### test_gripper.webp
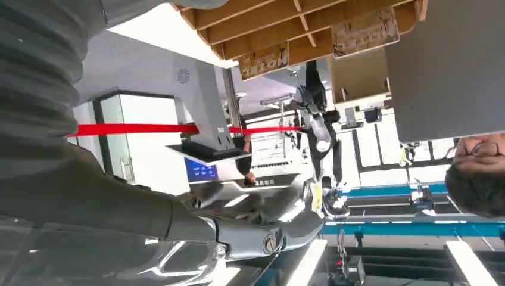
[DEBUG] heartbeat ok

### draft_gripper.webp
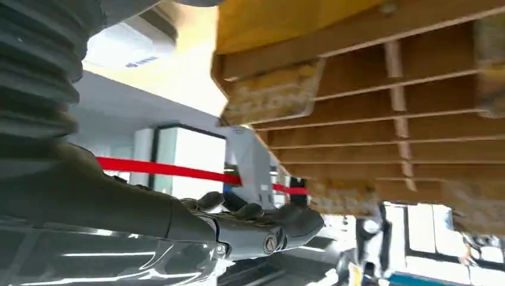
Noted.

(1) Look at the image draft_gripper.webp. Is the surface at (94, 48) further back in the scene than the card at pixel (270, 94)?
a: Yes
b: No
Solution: a: Yes
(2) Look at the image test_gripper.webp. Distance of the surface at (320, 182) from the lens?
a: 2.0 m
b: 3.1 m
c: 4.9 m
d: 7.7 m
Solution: a: 2.0 m
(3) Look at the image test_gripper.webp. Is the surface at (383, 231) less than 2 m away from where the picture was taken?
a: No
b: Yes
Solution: a: No
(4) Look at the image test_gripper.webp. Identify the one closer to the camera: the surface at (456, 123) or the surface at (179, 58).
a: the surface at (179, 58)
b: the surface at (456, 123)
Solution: b: the surface at (456, 123)
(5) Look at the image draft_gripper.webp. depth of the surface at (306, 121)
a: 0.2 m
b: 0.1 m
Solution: a: 0.2 m
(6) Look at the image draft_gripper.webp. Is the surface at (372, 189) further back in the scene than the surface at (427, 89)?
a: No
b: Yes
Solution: b: Yes
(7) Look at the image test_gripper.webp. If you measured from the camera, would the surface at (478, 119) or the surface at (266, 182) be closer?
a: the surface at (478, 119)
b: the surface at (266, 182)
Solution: a: the surface at (478, 119)
